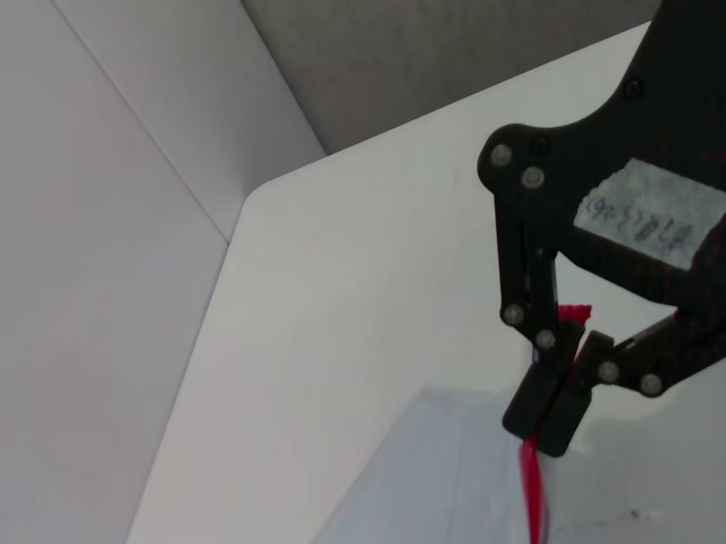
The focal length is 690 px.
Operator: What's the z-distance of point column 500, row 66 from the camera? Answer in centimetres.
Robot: Somewhere near 69.8 centimetres.
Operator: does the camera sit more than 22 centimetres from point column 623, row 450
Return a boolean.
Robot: true
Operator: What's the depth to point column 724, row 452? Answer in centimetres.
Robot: About 24.8 centimetres.
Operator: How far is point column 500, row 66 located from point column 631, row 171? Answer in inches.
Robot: About 25.7 inches apart.
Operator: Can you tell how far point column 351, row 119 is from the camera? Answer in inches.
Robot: It's 30.7 inches away.
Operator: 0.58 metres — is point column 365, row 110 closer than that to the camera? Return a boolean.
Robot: false
